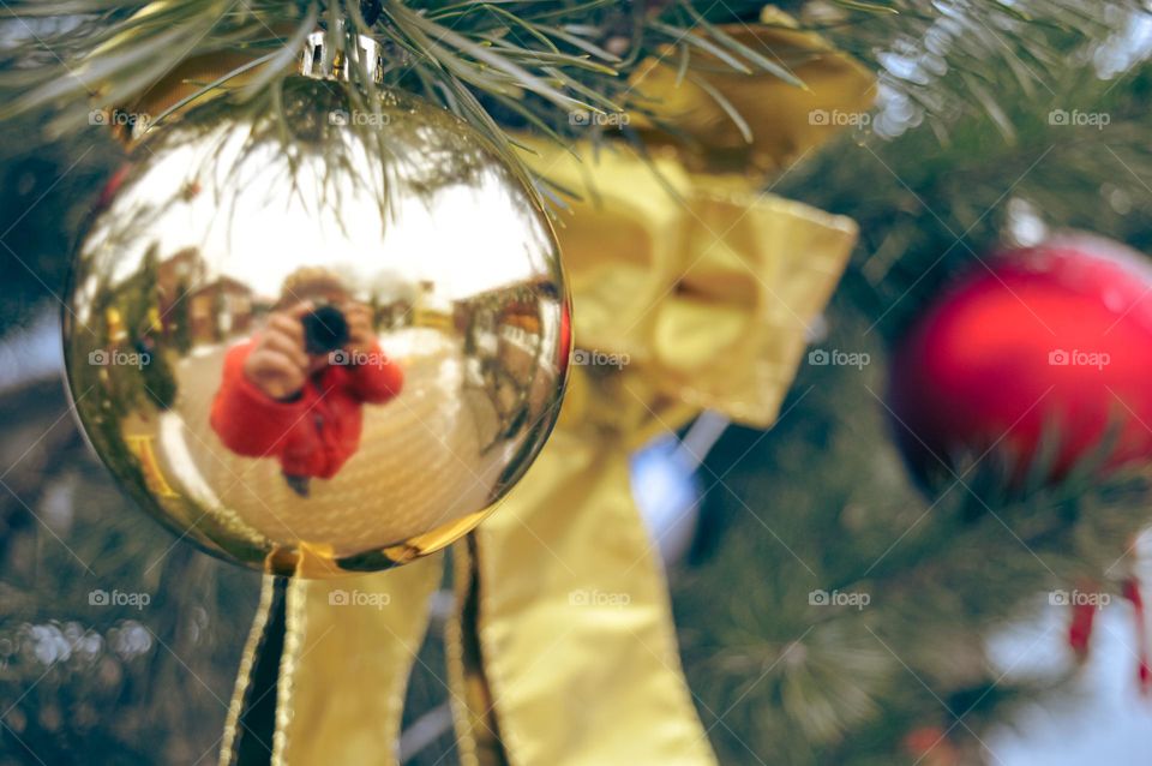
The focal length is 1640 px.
### Give me the longest visible dimension of the ornament metal cap at (337, 58).
1.3cm

### How wide must the gripper open to fit around the gold christmas ball ornament at (319, 330)?
(A) 7.9cm
(B) 32.6cm
(C) 16.1cm
A

### Give me the range from the camera to the gold christmas ball ornament at (319, 330).
(A) 45.9cm
(B) 25.2cm
B

